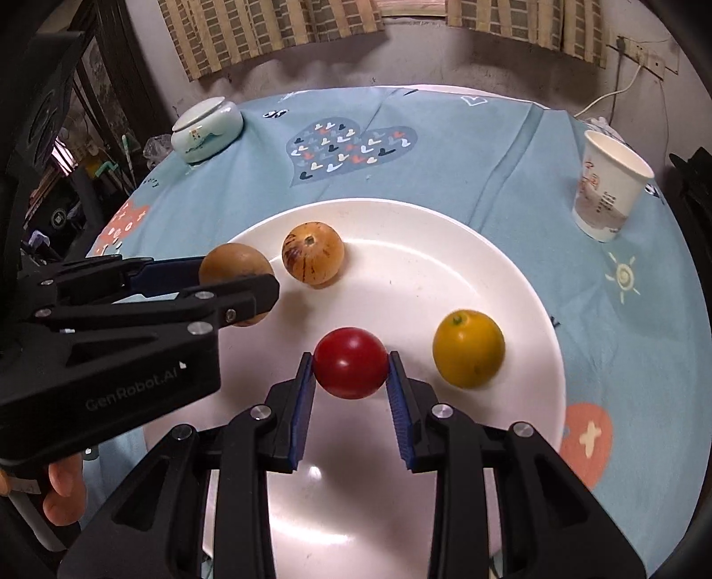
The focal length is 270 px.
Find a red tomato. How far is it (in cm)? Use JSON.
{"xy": [349, 356], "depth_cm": 10.4}
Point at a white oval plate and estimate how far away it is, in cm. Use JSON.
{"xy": [352, 515], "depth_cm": 11.1}
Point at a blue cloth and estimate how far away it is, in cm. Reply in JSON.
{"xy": [498, 165], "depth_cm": 23.5}
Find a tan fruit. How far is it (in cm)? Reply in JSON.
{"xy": [228, 262], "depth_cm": 12.5}
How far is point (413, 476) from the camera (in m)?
0.118
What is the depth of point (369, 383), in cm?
10.3
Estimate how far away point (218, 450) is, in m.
0.062
